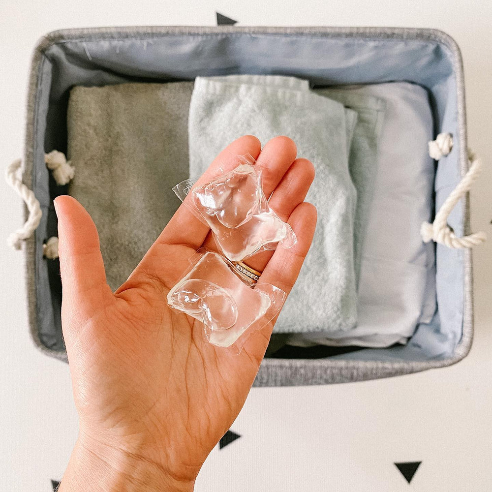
If I'm looking through this camera, how far away is the sage green folded towel seen at (326, 192)?
A: 113.9 cm
B: 28.0 cm
C: 56.4 cm
D: 229.7 cm
C
Work out how far the laundry basket seen at (260, 57) is from the camera's viewpoint.
A: 57.0 cm
B: 105.0 cm
A
need distance the folded towel seen at (394, 226) to the stack of folded laundry seen at (345, 188)
A: 21.5 cm
B: 12.0 cm
C: 6.7 cm
D: 38.5 cm
C
I need the actual distance from the point at (456, 372) to the laundry basket seen at (260, 57), not the on-screen one.
A: 20.1 cm
B: 32.5 cm
C: 12.5 cm
D: 7.7 cm
B
How far is the folded towel seen at (394, 226) from me, looking through this camera?
A: 24.3 cm
B: 15.4 cm
C: 60.3 cm
D: 38.2 cm
C
What's the z-distance of the stack of folded laundry seen at (345, 188) from the camera?
A: 56.8 cm
B: 29.5 cm
C: 15.3 cm
D: 109.2 cm
A
